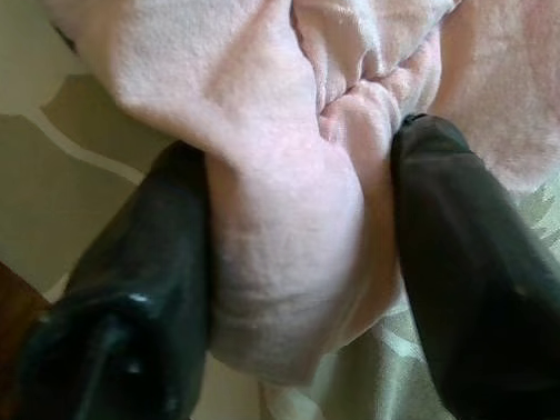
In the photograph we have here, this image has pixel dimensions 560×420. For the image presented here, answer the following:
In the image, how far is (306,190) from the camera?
0.067m

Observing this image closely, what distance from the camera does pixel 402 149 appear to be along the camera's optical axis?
8.1 cm

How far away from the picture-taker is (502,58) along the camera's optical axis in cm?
9.1

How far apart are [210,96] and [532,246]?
4.9 centimetres

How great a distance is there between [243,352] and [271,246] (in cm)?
1.9

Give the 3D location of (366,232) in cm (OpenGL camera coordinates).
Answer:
(1.5, -0.4, -7.9)

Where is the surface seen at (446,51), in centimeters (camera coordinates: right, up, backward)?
(3.5, 3.4, -9.3)

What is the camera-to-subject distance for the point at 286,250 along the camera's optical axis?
0.065 m

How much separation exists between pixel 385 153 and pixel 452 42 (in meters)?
0.032

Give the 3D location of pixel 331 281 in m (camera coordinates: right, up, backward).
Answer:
(0.008, -0.012, -0.071)

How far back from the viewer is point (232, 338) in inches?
2.72

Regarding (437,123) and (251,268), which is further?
(437,123)

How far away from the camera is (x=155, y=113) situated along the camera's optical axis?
2.40 inches

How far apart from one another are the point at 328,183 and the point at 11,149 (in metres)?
0.064

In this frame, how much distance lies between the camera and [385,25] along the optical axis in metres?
0.082

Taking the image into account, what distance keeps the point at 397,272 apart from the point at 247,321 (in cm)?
3.2

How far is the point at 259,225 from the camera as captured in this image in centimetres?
6.3

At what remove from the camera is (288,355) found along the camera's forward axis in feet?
0.241

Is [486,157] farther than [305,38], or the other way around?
[486,157]

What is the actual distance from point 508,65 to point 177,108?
71mm
